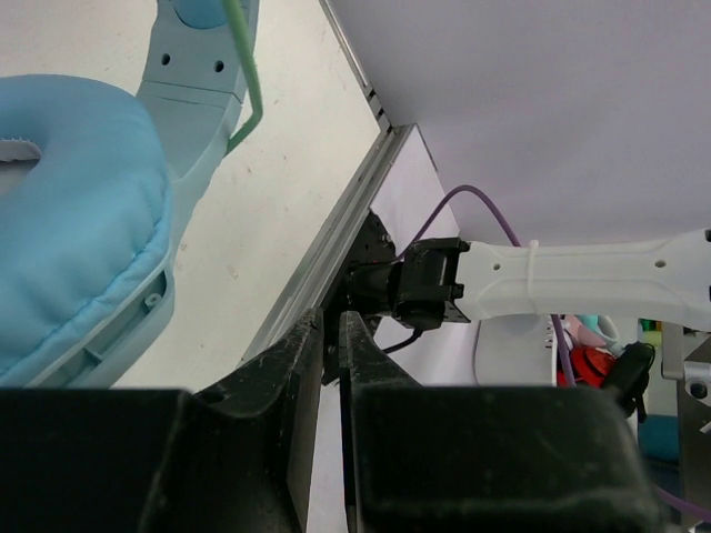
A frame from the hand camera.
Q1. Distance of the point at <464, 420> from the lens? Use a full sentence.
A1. From the lens, the point at <464, 420> is about 3.2 cm away.

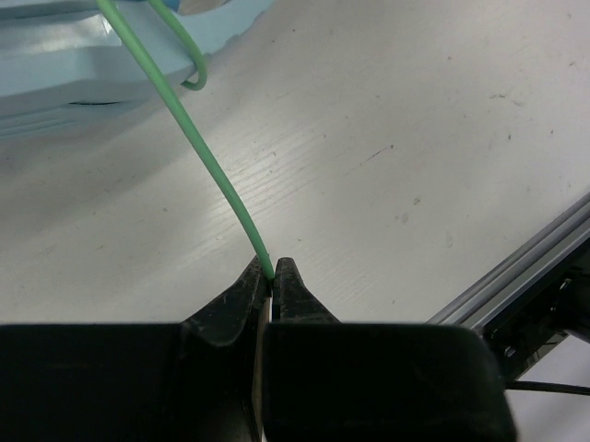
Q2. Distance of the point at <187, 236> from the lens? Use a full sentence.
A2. From the lens, the point at <187, 236> is about 20.8 cm away.

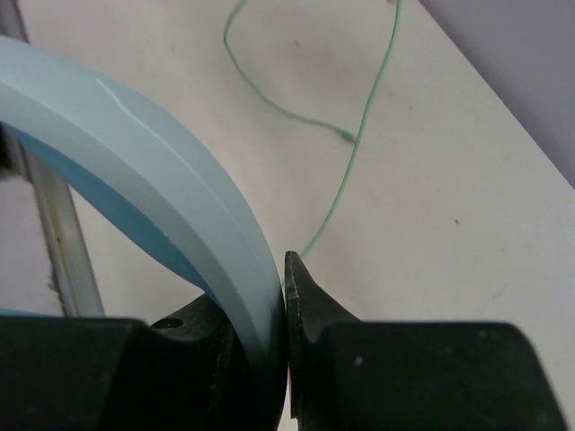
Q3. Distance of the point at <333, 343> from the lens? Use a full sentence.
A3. From the lens, the point at <333, 343> is about 3.5 cm away.

